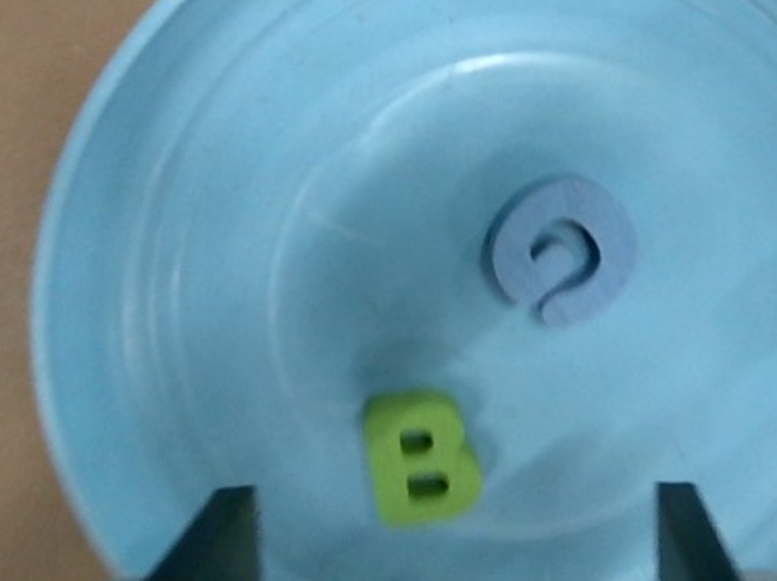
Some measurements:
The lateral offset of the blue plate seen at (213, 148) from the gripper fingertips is 0.050 metres to the left.
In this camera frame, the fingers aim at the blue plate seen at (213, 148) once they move up.
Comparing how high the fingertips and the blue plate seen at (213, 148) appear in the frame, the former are lower.
